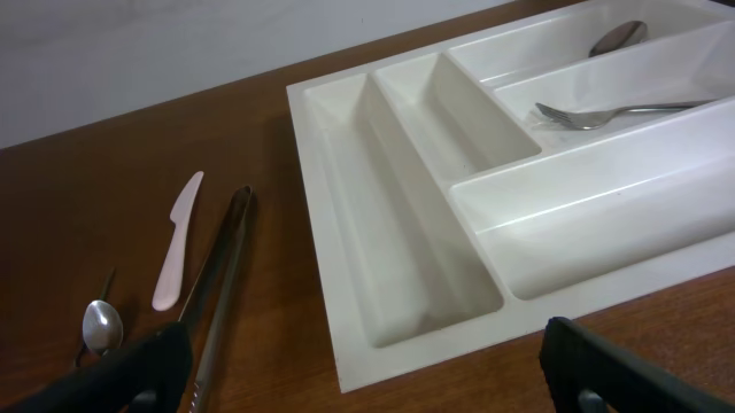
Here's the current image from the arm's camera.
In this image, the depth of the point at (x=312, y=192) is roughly 26.6 centimeters.
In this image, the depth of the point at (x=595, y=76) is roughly 34.5 centimeters.
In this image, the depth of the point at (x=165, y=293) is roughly 29.2 centimeters.
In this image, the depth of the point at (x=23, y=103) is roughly 51.3 centimeters.
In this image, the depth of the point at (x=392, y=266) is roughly 27.2 centimeters.
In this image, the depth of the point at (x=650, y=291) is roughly 17.8 centimeters.
